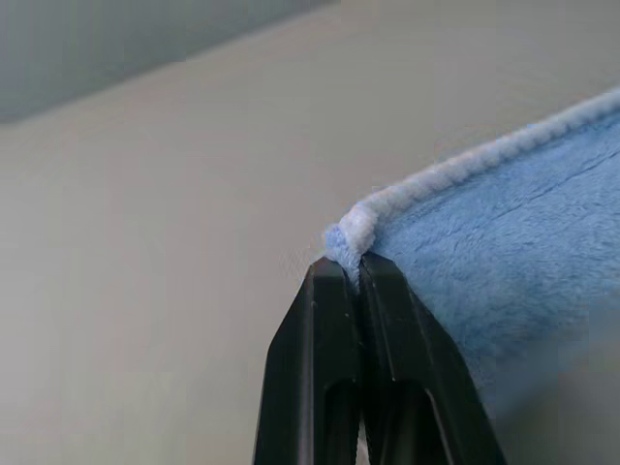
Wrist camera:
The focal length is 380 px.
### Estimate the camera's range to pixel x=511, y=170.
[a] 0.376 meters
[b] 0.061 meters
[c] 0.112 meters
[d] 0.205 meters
c

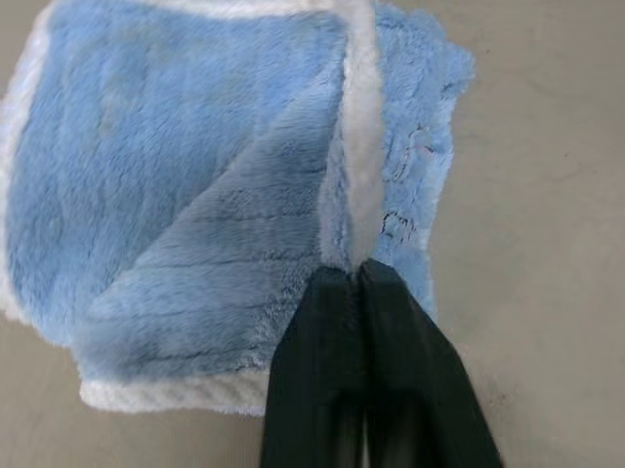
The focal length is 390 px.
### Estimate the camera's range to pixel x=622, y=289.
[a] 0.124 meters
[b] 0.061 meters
a

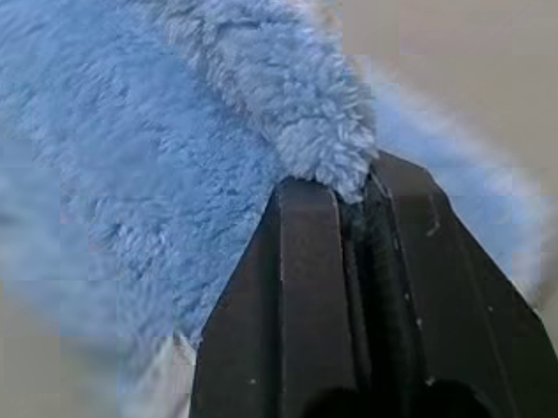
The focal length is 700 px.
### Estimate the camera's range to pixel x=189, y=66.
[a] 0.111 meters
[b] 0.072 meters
a

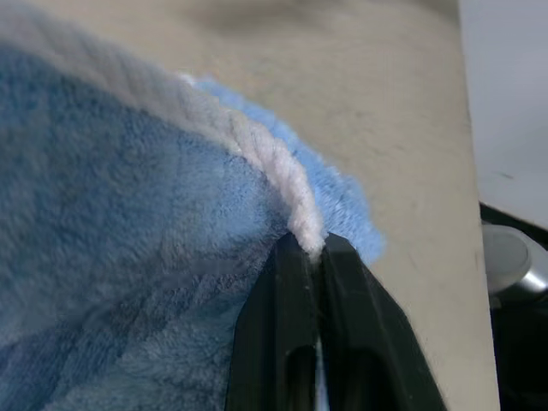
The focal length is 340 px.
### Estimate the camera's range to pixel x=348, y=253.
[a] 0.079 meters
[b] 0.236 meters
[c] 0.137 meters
a

